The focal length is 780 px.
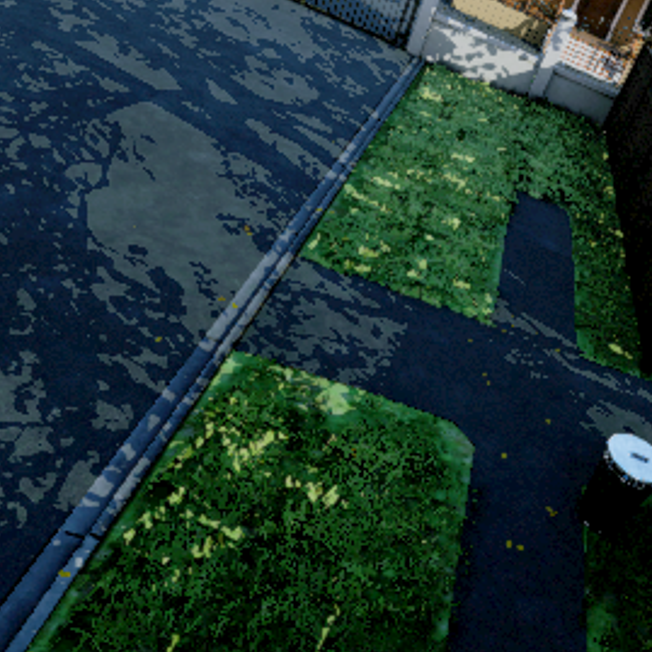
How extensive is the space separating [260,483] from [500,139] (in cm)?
1172

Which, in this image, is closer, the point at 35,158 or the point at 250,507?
the point at 250,507

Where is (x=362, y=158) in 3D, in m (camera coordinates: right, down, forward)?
(0.73, -2.96, 13.75)

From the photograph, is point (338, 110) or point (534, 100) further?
point (534, 100)

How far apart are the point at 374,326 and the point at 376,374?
94 centimetres

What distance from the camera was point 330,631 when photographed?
602cm

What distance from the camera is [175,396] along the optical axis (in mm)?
7873

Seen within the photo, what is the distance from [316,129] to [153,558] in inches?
373

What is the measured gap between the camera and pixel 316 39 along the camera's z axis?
18.4 m

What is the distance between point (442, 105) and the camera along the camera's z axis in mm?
17285

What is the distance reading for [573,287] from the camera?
466 inches

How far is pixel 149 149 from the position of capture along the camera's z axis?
38.3 feet

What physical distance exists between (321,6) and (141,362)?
52.2 ft

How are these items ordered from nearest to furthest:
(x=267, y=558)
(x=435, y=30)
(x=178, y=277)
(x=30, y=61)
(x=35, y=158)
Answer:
(x=267, y=558), (x=178, y=277), (x=35, y=158), (x=30, y=61), (x=435, y=30)

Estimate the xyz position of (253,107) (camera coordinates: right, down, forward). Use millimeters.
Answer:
(-1139, -3829, 14024)

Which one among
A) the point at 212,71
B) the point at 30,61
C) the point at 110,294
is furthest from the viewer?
the point at 212,71

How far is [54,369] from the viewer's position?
7.73m

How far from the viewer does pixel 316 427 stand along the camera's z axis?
7.88 metres

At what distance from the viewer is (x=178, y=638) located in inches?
229

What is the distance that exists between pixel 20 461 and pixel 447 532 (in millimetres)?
3590

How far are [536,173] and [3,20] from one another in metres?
9.67

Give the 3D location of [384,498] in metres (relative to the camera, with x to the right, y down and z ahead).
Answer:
(0.58, 1.58, 7.20)
